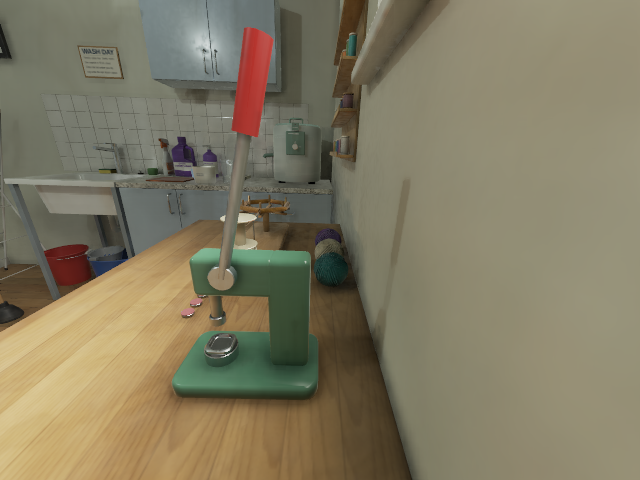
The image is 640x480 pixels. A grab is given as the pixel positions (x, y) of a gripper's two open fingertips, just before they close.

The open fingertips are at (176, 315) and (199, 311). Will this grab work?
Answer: Yes

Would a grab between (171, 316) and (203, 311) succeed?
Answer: Yes

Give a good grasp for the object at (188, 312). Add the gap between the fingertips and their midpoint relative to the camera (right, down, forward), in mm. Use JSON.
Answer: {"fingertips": [[173, 319], [201, 311]], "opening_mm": 49, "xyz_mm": [-262, 149, 485]}

